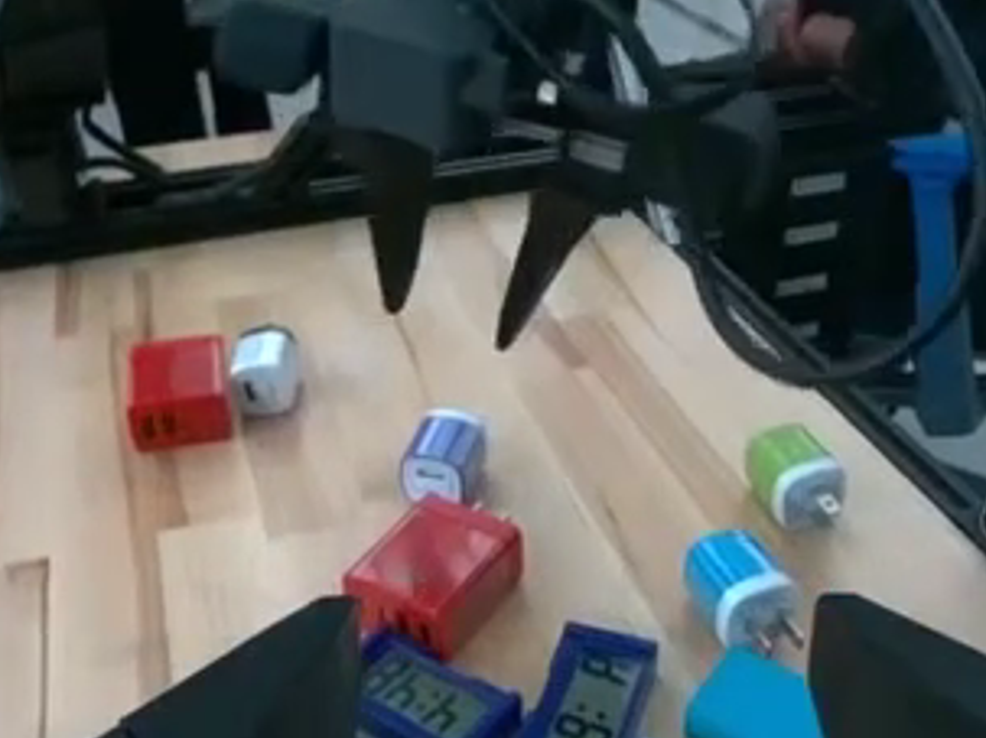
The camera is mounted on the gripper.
Determine the physical width of the red cube at (431, 583).
Options: 0.121 metres | 0.060 metres
0.060 metres
What's the range from the camera to the red cube at (431, 583)?
Options: 0.041 metres | 0.380 metres | 0.181 metres | 0.086 metres
0.380 metres
